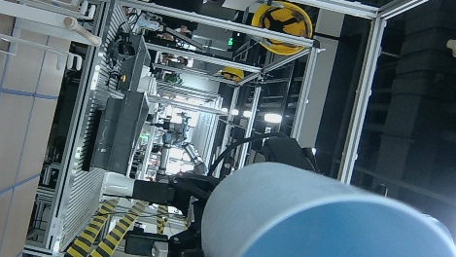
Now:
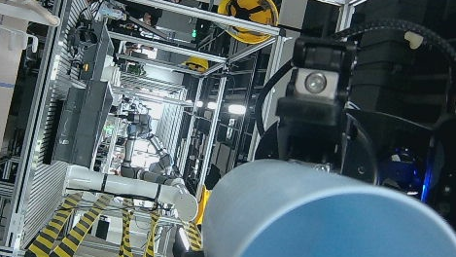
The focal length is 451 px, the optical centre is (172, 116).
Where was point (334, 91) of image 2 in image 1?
moved
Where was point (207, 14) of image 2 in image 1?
[241, 26]
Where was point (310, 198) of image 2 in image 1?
moved
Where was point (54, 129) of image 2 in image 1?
[93, 138]
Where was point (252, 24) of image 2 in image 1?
[285, 36]
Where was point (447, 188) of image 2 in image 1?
moved
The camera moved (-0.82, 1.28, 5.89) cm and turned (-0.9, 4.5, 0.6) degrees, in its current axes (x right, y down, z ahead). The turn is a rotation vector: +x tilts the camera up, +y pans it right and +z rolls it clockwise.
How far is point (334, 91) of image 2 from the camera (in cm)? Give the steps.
Same point in image 1: it moved, so can't triangulate
Estimated depth ≈ 20.4 cm
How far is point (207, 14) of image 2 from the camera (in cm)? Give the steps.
Same point in image 1: (241, 26)
Lens distortion: small
Without the rotation = (241, 26) rotated by (0.9, -4.5, -0.6) degrees = (204, 19)
Shift in y = 19 − 14 = 5 px, too small to triangulate
Estimated depth ≈ 182.5 cm
